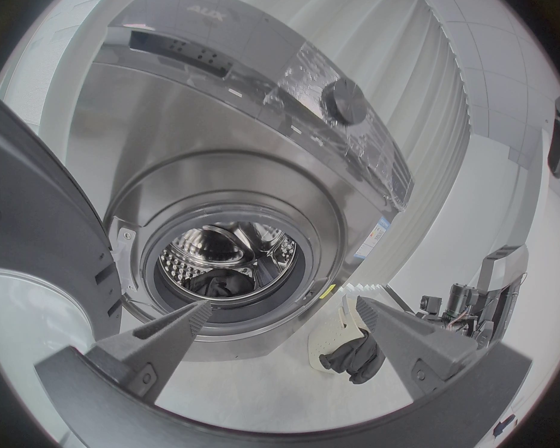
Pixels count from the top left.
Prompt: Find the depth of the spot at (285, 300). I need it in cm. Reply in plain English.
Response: The spot at (285, 300) sits about 35 cm away.

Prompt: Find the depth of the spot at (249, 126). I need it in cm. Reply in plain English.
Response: The spot at (249, 126) sits about 14 cm away.

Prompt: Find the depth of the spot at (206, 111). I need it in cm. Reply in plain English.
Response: The spot at (206, 111) sits about 12 cm away.

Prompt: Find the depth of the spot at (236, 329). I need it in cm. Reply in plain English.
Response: The spot at (236, 329) sits about 35 cm away.

